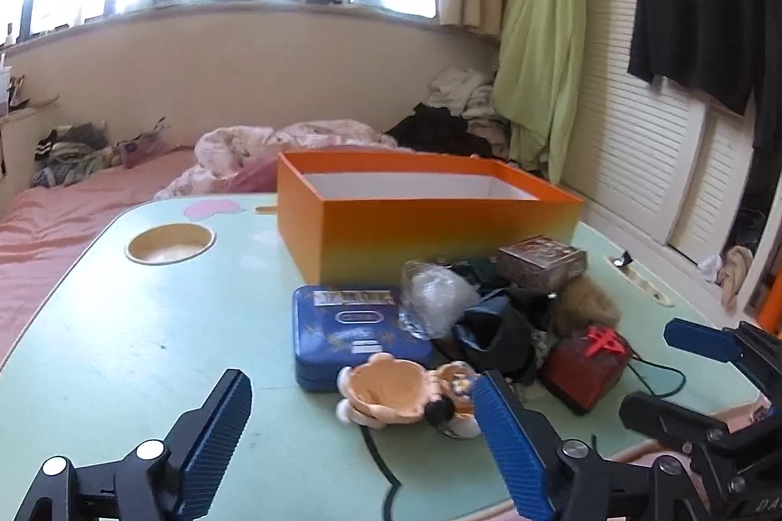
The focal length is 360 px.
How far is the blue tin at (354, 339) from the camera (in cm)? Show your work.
Physical size ≈ 6.1 cm
Edge pixels: (292, 339), (419, 339)
Apparent size = 419 - 292 = 127 px
Distance from the camera = focal length · physical size / apparent size = 360 · 6.1 / 127 = 17.3 cm
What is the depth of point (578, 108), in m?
0.979
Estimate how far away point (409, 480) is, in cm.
12.7
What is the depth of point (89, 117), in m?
0.981
